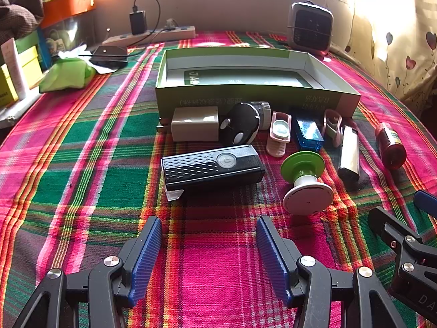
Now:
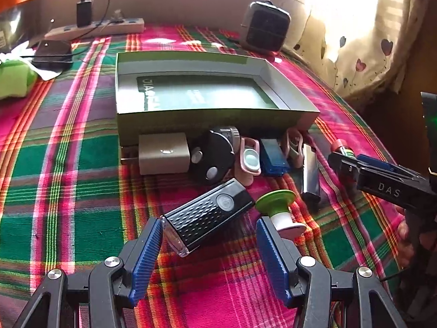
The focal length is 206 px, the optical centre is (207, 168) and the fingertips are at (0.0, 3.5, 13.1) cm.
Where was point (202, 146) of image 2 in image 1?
[232, 116]
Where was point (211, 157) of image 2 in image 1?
[239, 124]
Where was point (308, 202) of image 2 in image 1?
[345, 180]
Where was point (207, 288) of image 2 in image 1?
[213, 247]
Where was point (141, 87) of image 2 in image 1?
[187, 78]
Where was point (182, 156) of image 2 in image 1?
[211, 123]
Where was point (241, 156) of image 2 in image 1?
[271, 127]
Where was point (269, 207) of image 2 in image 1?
[296, 172]
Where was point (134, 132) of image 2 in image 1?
[172, 106]
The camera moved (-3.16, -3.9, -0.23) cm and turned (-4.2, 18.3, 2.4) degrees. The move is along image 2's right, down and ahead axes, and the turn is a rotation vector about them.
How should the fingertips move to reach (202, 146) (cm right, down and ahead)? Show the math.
Match in image 1: (232, 116)
Lens distortion: small
With the camera's turn undone = (232, 116) rotated by (4.2, -18.3, -2.4) degrees = (163, 99)
Disparity in y = 99 - 146 = -47 px
Pixels from centre = 99 - 168 = -69 px
Depth = (focal length · move down - pixels from centre · move ahead) / disparity = (206 · (-3.9) - (-69) · (-0.23)) / (-47) = (-803.4 - 15.87) / (-47) = -819.27 / (-47) = 17.4 cm
Right of the camera = (x - centre x) · depth / focal length = (202 - 207) · 17.4 / 206 = -0.4 cm
Down from the camera = (y - centre y) · depth / focal length = (146 - 168) · 17.4 / 206 = -1.9 cm
Offset = (right, down, depth) - fingertips = (-0.4, -1.9, 17.4) - (0.0, 3.5, 13.1) = (-0.4, -5.4, 4.3) cm
Between the fingers? no
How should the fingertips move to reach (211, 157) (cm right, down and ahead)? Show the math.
Match in image 1: (239, 124)
Lens distortion: small
With the camera's turn undone = (239, 124) rotated by (4.2, -18.3, -2.4) degrees = (170, 108)
Disparity in y = 108 - 157 = -49 px
Pixels from centre = 108 - 168 = -60 px
Depth = (focal length · move down - pixels from centre · move ahead) / disparity = (206 · (-3.9) - (-60) · (-0.23)) / (-49) = (-803.4 - 13.8) / (-49) = -817.2 / (-49) = 16.7 cm
Right of the camera = (x - centre x) · depth / focal length = (211 - 207) · 16.7 / 206 = 0.3 cm
Down from the camera = (y - centre y) · depth / focal length = (157 - 168) · 16.7 / 206 = -0.9 cm
Offset = (right, down, depth) - fingertips = (0.3, -0.9, 16.7) - (0.0, 3.5, 13.1) = (0.3, -4.4, 3.6) cm
Between the fingers? no
